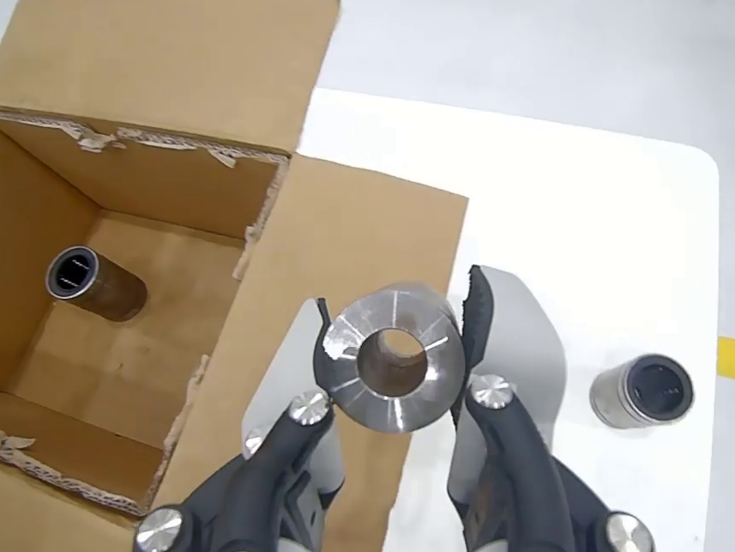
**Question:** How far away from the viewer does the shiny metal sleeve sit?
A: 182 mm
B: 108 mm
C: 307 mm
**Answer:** B

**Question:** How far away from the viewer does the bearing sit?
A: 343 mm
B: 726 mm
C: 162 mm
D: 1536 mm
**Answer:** A

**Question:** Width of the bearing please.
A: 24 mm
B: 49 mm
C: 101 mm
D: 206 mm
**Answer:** B

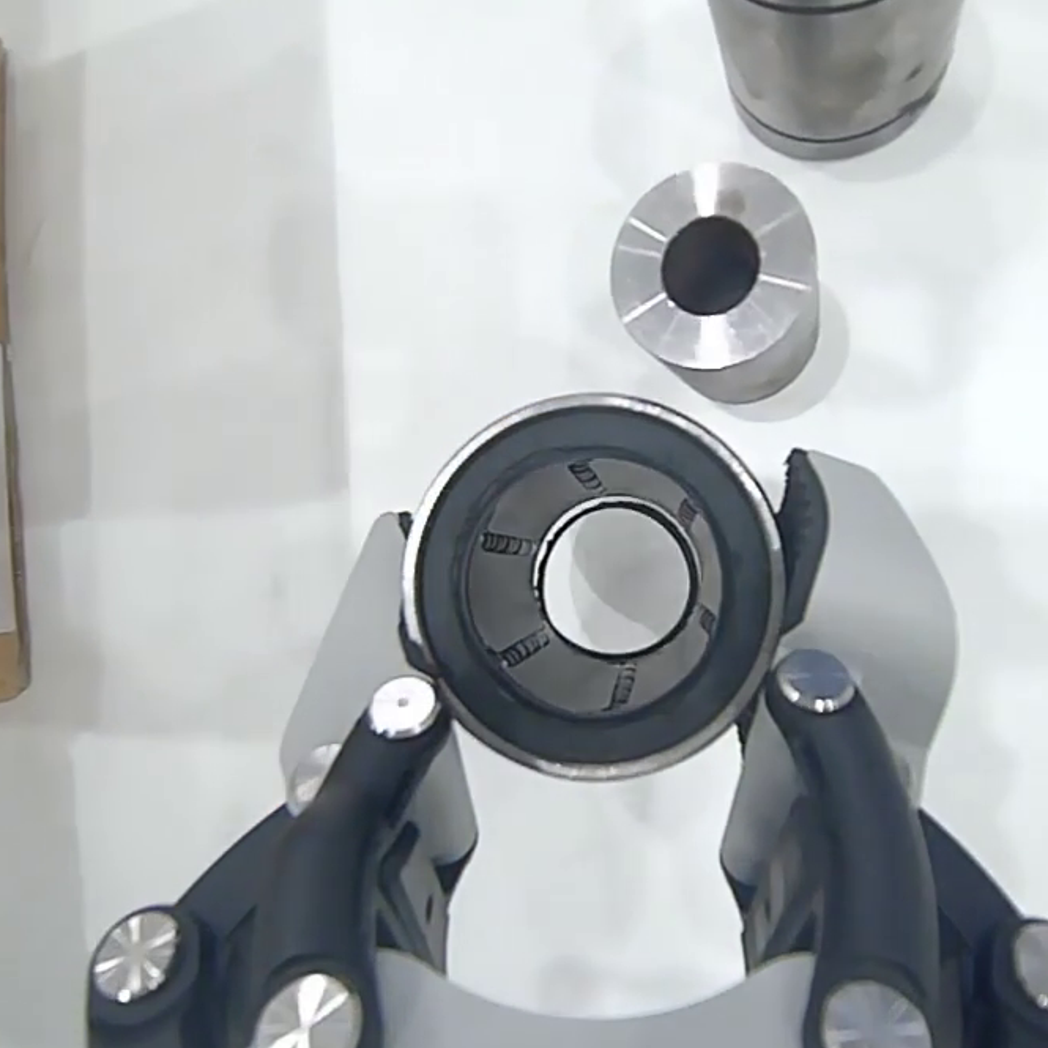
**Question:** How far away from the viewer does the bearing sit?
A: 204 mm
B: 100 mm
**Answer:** B

